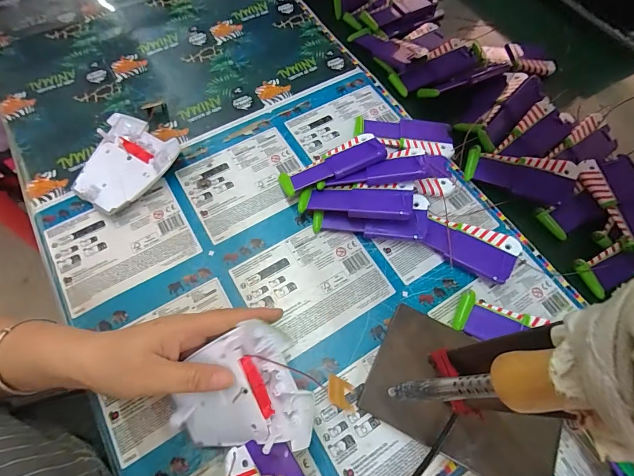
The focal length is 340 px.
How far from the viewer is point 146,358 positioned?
241 millimetres

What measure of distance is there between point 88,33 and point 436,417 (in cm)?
64.3

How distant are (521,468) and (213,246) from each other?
0.34 metres

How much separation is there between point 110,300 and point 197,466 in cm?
17.1

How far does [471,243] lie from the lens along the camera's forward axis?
0.35 meters

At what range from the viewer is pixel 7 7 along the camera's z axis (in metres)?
0.49

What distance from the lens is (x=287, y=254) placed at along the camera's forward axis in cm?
35.7

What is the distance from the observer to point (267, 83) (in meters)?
0.46

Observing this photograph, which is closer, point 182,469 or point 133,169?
point 182,469

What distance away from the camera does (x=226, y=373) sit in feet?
0.85

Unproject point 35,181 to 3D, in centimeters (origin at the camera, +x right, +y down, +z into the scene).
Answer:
(-31.8, -6.3, 38.1)

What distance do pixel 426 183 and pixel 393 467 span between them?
0.28 m

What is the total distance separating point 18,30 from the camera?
480 mm

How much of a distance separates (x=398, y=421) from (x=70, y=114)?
1.662 ft

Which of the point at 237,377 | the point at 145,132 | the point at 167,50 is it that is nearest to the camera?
the point at 237,377

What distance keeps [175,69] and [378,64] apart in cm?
28.1

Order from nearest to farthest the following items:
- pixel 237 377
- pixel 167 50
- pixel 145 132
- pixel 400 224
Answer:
pixel 237 377 < pixel 400 224 < pixel 145 132 < pixel 167 50

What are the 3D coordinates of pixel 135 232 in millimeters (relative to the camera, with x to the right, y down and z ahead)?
(-195, -6, 362)

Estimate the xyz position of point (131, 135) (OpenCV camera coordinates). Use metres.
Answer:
(-0.216, -0.119, 0.394)

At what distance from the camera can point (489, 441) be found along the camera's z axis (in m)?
0.28

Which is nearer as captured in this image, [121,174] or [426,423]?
[426,423]

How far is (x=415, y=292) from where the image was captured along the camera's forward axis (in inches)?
13.51

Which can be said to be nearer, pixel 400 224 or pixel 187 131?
pixel 400 224
